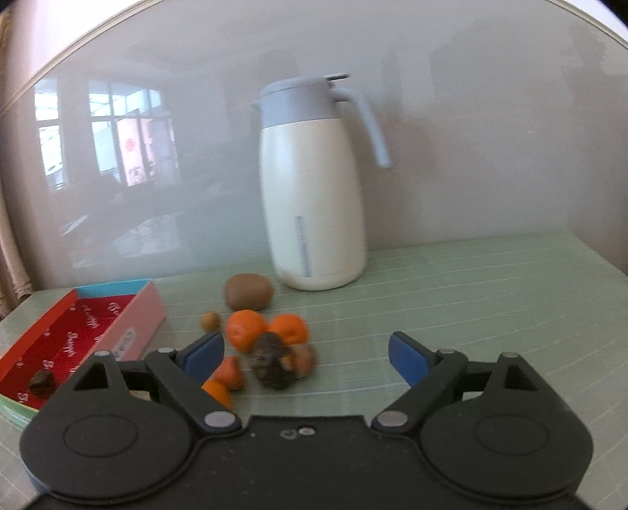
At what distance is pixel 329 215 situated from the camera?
332 mm

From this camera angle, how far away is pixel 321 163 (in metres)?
0.313

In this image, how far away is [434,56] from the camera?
34.1cm

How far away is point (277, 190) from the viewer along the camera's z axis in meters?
0.334

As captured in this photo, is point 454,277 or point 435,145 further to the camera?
point 435,145

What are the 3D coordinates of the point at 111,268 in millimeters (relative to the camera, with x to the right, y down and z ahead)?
(-418, 1, 523)

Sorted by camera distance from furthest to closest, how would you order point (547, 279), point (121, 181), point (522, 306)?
point (121, 181), point (547, 279), point (522, 306)

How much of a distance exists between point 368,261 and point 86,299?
1.437 ft

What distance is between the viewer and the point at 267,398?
0.223 m

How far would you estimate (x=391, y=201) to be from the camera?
446 millimetres

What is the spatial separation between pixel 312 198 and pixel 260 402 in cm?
21.9

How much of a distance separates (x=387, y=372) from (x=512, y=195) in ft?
1.361

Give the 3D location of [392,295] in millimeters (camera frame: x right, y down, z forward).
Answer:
(100, 34, 336)

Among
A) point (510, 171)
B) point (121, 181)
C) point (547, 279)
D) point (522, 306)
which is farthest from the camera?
point (121, 181)

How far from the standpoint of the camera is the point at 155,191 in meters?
0.457

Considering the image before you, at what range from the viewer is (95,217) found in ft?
1.574

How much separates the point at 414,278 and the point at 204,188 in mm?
353

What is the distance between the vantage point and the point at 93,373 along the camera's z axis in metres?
0.069

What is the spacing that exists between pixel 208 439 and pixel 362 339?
24.0cm

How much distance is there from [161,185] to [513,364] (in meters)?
0.525

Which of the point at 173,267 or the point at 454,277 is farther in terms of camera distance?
the point at 173,267

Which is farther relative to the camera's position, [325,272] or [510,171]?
[510,171]

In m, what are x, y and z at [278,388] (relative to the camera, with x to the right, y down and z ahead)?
(-0.024, 0.099, 0.225)
